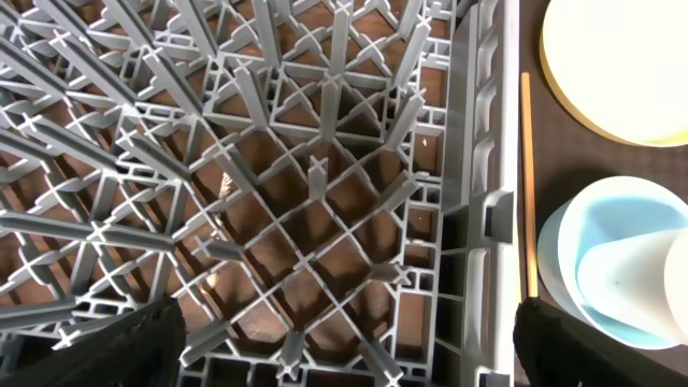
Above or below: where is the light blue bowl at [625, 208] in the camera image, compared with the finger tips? Above.
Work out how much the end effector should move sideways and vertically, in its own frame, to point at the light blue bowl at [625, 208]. 8.5 in right and 2.2 in down.
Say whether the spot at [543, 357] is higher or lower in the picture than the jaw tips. Lower.
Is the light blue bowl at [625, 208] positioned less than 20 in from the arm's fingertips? Yes.
